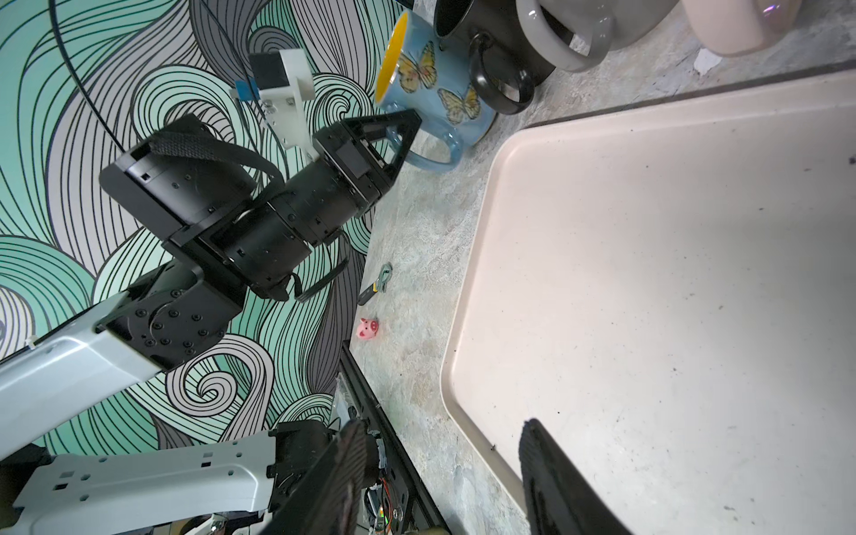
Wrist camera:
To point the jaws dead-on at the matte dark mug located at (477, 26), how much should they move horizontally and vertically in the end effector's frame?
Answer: Right 0.030 metres / up 0.138 metres.
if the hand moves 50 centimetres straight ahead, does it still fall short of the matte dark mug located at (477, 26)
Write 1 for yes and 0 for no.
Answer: 0
